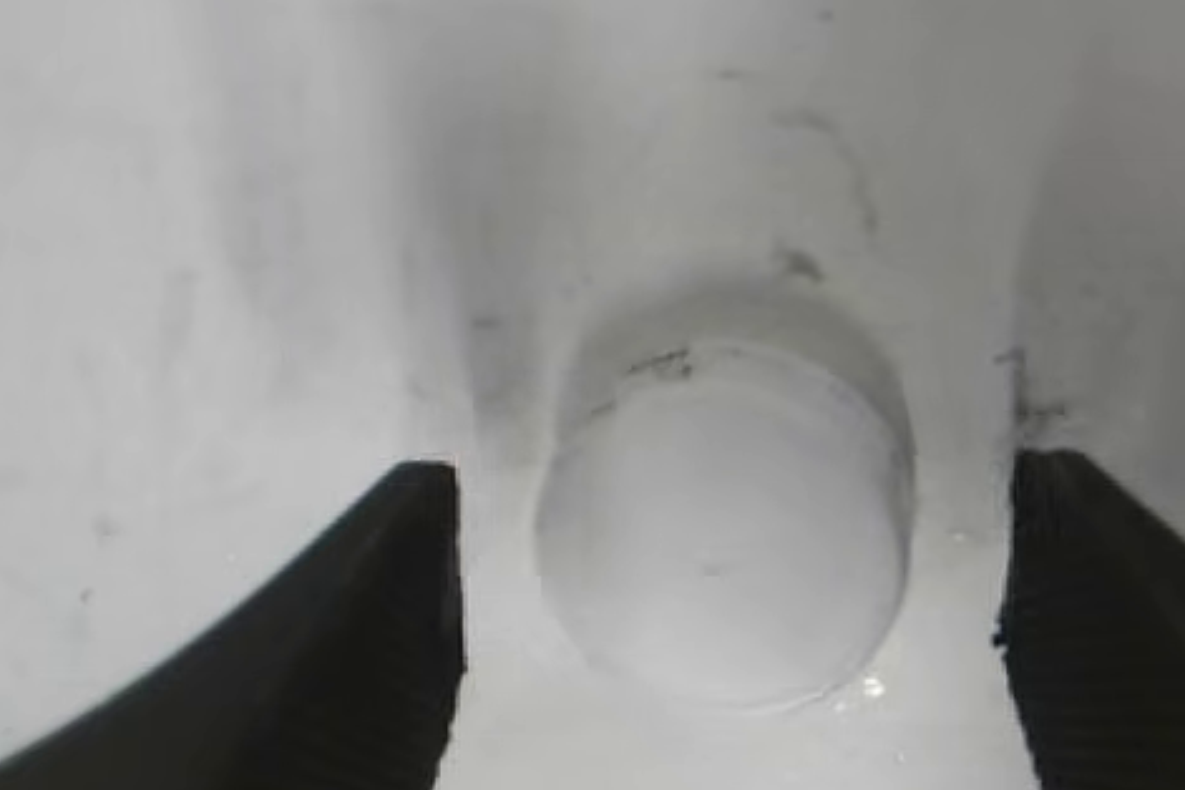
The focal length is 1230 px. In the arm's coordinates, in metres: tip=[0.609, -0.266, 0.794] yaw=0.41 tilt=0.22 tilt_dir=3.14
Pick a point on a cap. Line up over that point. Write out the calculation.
Cap: pixel (723, 532)
Going straight down, the gripper lands at: (743, 527)
Offset right in the image ≈ -0.002 m
Offset up in the image ≈ 0.000 m
Image right, in the arm's axes = (cos(yaw), sin(yaw)) = (cos(0.41), sin(0.41)) = (0.917, 0.399)
Image up, in the arm's axes = (-sin(yaw), cos(yaw)) = (-0.399, 0.917)
Move = offset right * image right + offset up * image up = -0.002 * (0.917, 0.399) + 0.000 * (-0.399, 0.917) = (-0.002, -0.001) m
New position = tip + move = (0.609, -0.266) + (-0.002, -0.001) = (0.607, -0.267) m
Length of the move = sqrt((-0.002)^2 + (-0.001)^2) = 0.002 m
Already lined up (within 0.02 m)? 0.002 < 0.02, so yes
